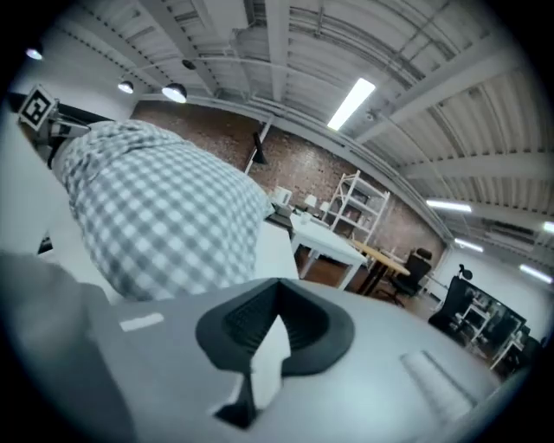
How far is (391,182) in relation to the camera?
2.846 m

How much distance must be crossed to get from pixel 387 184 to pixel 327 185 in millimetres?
1749

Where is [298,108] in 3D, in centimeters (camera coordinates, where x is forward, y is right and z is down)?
(254.6, 46.2, -252.0)

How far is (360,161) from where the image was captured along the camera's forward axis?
281.9cm

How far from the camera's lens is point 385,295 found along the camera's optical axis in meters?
1.898

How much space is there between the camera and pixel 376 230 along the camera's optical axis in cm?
306.6

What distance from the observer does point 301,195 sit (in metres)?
3.019

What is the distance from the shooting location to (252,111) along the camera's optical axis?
8.744 feet

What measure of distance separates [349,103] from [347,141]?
138.2cm

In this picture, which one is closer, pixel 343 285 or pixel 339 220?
pixel 343 285

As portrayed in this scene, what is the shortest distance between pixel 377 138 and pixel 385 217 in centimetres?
205.1

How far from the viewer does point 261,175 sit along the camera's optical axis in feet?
9.732

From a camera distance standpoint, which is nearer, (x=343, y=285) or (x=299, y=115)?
(x=343, y=285)

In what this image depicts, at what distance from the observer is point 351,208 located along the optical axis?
118.45 inches

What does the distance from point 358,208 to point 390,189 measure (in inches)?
46.92

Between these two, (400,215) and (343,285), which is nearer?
(343,285)

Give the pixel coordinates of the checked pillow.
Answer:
(156, 217)

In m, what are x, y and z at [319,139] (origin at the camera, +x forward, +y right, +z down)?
(2.773, 0.978, -1.810)
